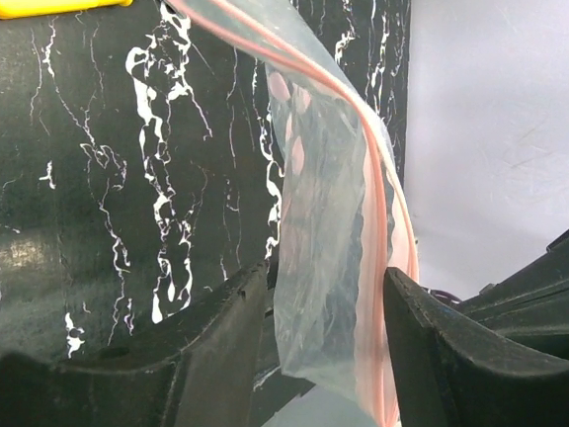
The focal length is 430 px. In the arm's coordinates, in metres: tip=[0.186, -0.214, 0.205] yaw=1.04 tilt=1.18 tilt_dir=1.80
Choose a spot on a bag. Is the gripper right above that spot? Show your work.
Bag: pixel (323, 210)
Going straight down, the gripper lands at: (28, 222)
Gap right in the image ~ 0.006 m
Gap up in the image ~ 0.021 m
Image right, in the arm's axes = (cos(yaw), sin(yaw)) = (cos(1.04), sin(1.04)) = (0.506, 0.862)
Image up, in the arm's axes = (-sin(yaw), cos(yaw)) = (-0.862, 0.506)
Move = gap right * image right + gap up * image up = 0.006 * (0.506, 0.862) + 0.021 * (-0.862, 0.506) = (-0.015, 0.016) m
Goal = tip + move = (0.186, -0.214) + (-0.015, 0.016) = (0.171, -0.198) m
Length of the move = sqrt((-0.015)**2 + 0.016**2) = 0.022 m
Lined up (within 0.02 m)? 0.022 >= 0.02, so no
